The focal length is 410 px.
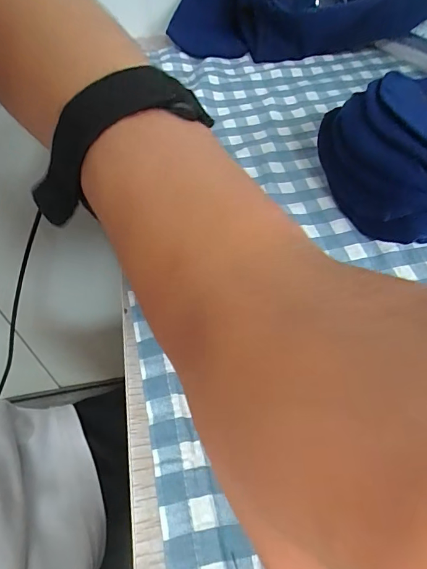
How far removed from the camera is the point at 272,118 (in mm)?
309

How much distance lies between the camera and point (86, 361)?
2.694 feet

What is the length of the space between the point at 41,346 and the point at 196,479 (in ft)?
2.347

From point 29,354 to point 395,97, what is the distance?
0.788m

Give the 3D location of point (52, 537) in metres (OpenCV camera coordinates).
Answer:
(-0.112, 0.175, 0.296)

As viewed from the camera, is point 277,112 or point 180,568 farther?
point 277,112

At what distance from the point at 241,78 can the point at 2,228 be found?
40.1cm

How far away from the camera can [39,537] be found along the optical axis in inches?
11.64

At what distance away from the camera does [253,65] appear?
0.361 meters

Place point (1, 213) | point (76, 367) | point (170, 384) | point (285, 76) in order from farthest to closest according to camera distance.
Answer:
point (76, 367), point (1, 213), point (285, 76), point (170, 384)

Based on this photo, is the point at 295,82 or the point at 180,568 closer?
the point at 180,568

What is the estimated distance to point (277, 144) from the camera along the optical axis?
0.946ft

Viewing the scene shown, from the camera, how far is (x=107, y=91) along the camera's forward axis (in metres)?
0.145

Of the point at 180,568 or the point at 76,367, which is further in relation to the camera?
the point at 76,367

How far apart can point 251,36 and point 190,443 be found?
1.137ft

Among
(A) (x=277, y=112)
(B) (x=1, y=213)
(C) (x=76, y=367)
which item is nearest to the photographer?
(A) (x=277, y=112)

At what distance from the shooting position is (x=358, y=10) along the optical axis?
0.330 m

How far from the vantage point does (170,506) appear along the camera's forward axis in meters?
0.155

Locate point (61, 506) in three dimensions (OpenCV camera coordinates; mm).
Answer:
(-113, 163, 314)

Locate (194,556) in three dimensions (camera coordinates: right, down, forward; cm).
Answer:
(-0.6, 9.3, 14.7)

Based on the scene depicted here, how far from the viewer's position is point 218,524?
0.501 ft

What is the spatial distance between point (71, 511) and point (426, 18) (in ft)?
1.592

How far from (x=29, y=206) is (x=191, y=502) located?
48.7 cm
